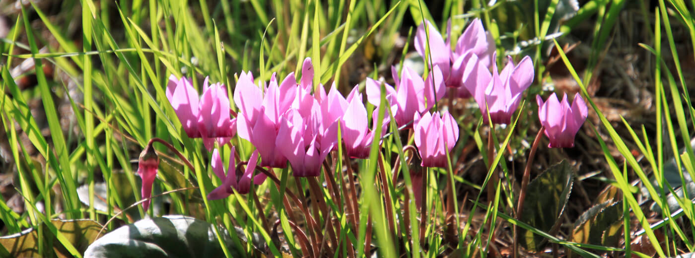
Question: how far apart the cyclamen flower cluster located at (322, 112) and the drooping flower located at (459, 53)
Measure in inches. Reply in plain English.
Answer: Best guess: 3.3 inches.

Question: How far back from the lens is the reddish flower stem located at (352, 192) in inches? Reply in plain English.
Answer: Roughly 12.1 inches from the viewpoint.

Question: Next, the distance between the spot at (559, 127) and the reddish flower stem located at (352, 192). Measure in inches. Reply in plain English.
Answer: Roughly 3.2 inches.

Question: How far is the heart-shaped leaf located at (545, 202) from the spot at (644, 119) in inches? Reply in plain English.
Answer: Somewhere around 5.8 inches.

Question: Let me know the depth of the heart-shaped leaf located at (545, 202). Measure in inches. Reply in plain English.
Answer: I'd estimate 13.0 inches.

